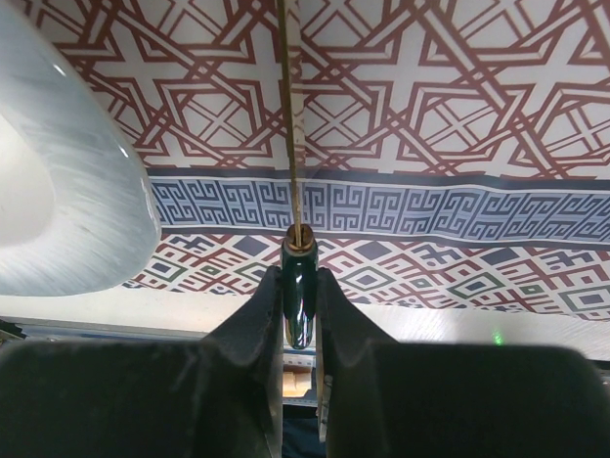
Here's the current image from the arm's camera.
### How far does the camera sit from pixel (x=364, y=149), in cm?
Around 13.0 centimetres

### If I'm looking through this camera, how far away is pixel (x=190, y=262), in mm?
Around 223 millimetres

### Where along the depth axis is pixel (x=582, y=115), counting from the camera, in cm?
Around 10.9 centimetres

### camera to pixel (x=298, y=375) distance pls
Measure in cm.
Around 47.5 centimetres

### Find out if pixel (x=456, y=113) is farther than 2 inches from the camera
Yes

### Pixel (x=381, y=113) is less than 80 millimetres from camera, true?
No

